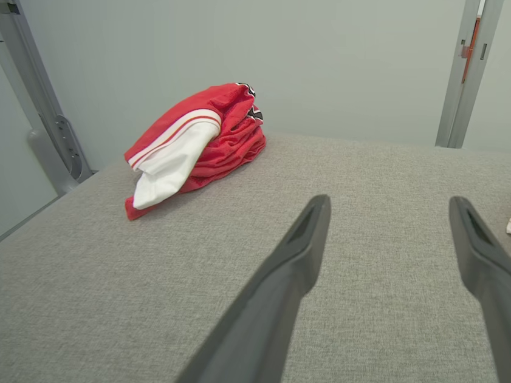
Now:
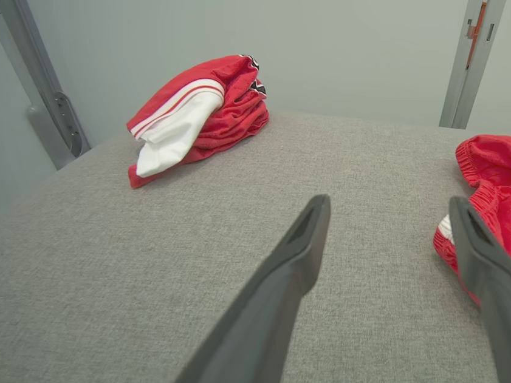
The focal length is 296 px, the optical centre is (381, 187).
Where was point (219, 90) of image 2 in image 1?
[215, 119]
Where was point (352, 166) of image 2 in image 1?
[347, 192]
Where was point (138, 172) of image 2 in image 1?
[135, 204]
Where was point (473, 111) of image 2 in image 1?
[468, 128]
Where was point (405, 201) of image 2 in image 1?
[400, 227]
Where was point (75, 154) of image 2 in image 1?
[75, 177]
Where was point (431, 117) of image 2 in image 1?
[427, 137]
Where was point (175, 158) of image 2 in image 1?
[172, 189]
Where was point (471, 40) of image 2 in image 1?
[466, 59]
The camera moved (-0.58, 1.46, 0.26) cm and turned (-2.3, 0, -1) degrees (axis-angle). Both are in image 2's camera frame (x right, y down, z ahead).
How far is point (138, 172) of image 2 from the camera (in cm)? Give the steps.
Same point in image 1: (135, 204)
Lens distortion: too large to triangulate
Depth by eye ≈ 25.2 cm
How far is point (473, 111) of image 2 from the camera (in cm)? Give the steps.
Same point in image 1: (468, 128)
Lens distortion: small
With the camera's turn undone = (468, 128) rotated by (2.3, 0, 1) degrees = (470, 117)
Shift in y = 117 - 111 = 6 px, too small to triangulate
Depth by eye ≈ 76.3 cm
